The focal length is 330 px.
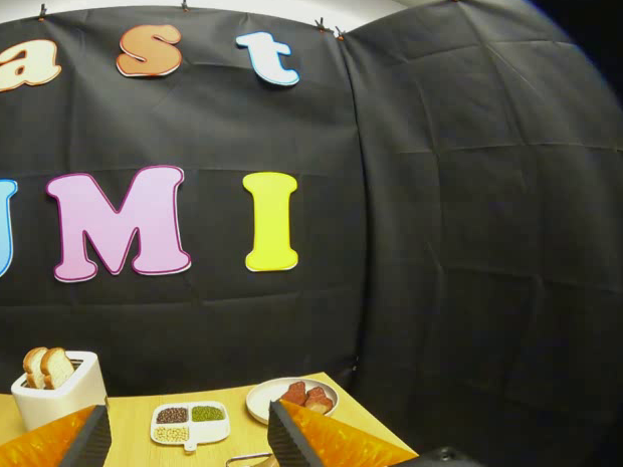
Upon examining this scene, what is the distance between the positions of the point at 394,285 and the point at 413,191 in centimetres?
35.8

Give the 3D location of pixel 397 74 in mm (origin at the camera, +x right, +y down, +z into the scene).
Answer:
(422, -713, 1137)

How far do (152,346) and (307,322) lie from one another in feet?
1.618

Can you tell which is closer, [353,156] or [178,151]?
[178,151]

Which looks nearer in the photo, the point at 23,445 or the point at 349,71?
the point at 23,445

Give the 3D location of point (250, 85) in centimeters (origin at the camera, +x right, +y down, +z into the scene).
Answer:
(-15.4, -56.1, 97.0)

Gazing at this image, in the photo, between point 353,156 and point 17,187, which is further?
point 353,156

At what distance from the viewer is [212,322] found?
0.821 meters

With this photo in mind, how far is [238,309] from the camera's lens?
2.853ft

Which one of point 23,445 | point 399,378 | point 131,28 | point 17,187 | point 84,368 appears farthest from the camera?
point 399,378

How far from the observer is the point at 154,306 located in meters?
0.726

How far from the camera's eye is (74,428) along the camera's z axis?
2.99 inches

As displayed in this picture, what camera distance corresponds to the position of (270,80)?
1.026 meters

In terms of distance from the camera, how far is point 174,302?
0.760m

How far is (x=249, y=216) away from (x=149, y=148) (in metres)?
0.354

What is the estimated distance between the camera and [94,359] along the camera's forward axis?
0.495 meters

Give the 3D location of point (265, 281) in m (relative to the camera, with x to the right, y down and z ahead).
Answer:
(-0.131, 0.159, 0.926)

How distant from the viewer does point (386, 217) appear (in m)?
1.121

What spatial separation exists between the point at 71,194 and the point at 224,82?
2.024ft

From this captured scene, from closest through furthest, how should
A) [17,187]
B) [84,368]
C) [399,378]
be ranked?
[84,368]
[17,187]
[399,378]

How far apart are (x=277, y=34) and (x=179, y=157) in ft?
2.673

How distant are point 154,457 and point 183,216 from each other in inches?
25.62

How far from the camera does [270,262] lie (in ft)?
3.080
